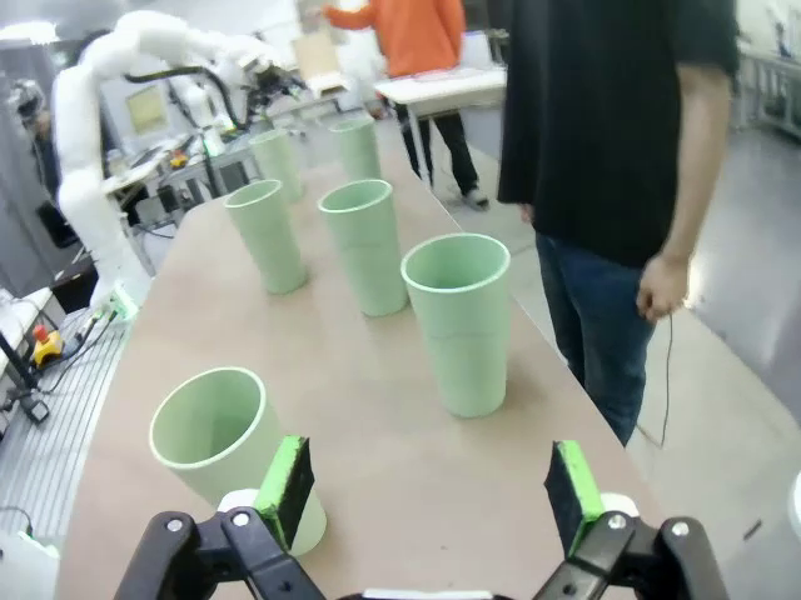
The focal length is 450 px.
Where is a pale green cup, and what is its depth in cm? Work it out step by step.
Pixel: (454, 274)
Opposite edges: (456, 234), (456, 414)
Size in the image = 414 - 234 = 180 px
True size ≈ 17.5 cm
Distance = focal length · true size / size in the image = 450 · 17.5 / 180 = 43.8 cm
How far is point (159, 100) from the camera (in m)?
2.655
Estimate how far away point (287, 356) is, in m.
0.570
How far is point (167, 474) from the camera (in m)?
0.440
